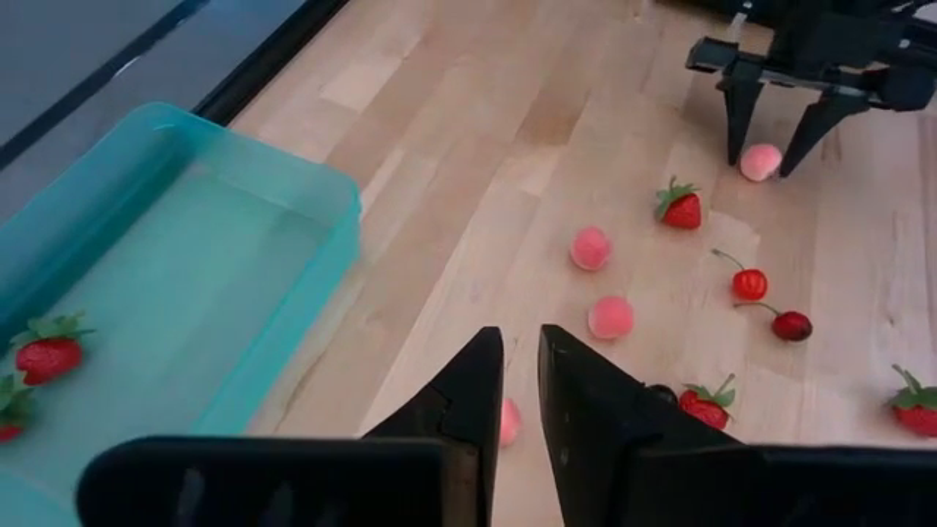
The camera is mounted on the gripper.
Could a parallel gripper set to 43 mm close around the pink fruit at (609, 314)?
Yes.
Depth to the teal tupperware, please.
368 mm.
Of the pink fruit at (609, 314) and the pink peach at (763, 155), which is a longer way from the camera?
The pink peach.
